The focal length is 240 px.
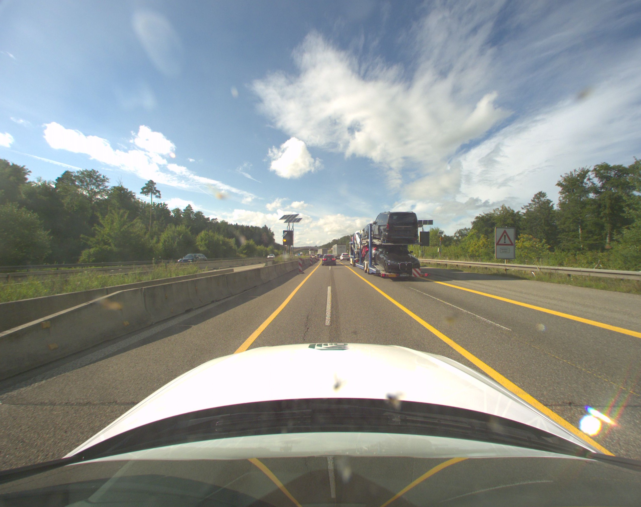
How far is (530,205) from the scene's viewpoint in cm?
7943

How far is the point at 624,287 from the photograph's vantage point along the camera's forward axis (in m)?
8.64

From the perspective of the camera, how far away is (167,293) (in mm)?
6043

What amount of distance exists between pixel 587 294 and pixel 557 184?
7274cm

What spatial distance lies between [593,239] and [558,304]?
7344 cm

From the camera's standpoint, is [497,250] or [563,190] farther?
[563,190]

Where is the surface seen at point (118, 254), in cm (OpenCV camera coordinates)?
(-2631, 35, 3062)

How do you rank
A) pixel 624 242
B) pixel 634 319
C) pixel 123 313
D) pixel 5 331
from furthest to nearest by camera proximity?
pixel 624 242 > pixel 634 319 > pixel 123 313 > pixel 5 331

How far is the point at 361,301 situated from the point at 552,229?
3783 inches

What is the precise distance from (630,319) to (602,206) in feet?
249

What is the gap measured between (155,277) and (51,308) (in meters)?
3.10

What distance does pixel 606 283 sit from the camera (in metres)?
9.33

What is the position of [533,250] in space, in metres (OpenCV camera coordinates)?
(25.27, -0.16, 29.09)

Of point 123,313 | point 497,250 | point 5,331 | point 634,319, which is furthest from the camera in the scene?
point 497,250

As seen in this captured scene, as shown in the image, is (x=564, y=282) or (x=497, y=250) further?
(x=497, y=250)

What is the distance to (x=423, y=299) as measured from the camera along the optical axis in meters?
7.73

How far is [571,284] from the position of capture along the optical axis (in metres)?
10.6

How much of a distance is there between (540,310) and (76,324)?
32.3 ft

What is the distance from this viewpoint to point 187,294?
22.2ft

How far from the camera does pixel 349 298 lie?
8.09 m

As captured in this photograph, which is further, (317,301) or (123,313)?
(317,301)

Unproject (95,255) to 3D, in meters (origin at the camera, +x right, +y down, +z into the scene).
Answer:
(-26.57, 0.43, 27.79)

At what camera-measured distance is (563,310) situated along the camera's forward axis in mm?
6105
